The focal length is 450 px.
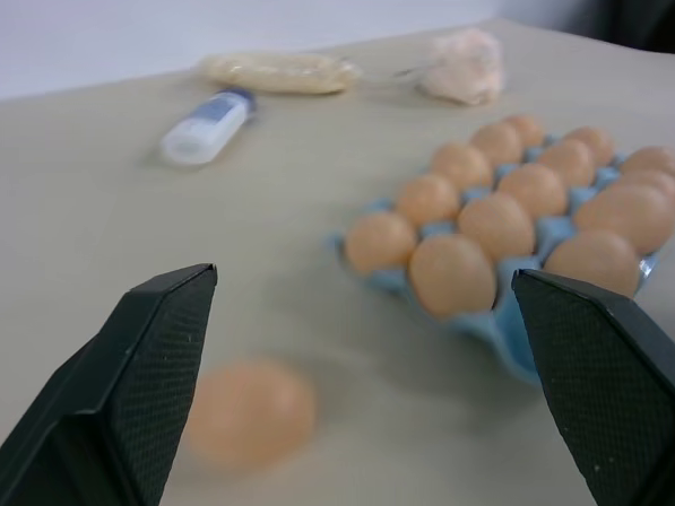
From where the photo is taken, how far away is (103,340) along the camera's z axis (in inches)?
2.55

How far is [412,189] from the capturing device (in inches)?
9.93

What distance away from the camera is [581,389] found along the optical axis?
76 millimetres

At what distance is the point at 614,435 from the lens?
67mm

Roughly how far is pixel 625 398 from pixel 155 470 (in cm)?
7.2

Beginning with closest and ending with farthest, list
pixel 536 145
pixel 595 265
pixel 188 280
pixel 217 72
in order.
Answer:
pixel 188 280
pixel 595 265
pixel 536 145
pixel 217 72

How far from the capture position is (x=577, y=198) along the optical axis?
258 millimetres

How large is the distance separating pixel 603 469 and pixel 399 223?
18.1 centimetres

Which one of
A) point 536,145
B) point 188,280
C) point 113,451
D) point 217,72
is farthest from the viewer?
point 217,72

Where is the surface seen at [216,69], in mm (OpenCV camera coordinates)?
(-149, -227, 544)

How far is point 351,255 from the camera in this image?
9.97 inches

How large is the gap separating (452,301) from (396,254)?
1.51 inches

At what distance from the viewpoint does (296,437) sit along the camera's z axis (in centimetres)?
16.2

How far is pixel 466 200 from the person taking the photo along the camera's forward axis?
0.849 ft

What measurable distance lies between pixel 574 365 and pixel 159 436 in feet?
0.232

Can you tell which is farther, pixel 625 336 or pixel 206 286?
pixel 206 286

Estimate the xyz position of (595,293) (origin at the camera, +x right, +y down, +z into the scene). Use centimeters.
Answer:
(4.5, 0.7, 7.8)

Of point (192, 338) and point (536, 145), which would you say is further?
point (536, 145)

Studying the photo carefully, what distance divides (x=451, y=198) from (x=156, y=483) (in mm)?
213

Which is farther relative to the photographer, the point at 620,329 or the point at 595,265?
the point at 595,265

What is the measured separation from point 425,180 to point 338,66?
33.5 cm

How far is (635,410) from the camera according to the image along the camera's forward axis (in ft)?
0.208

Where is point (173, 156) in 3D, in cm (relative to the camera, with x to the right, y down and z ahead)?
(-13.9, -8.2, 37.5)
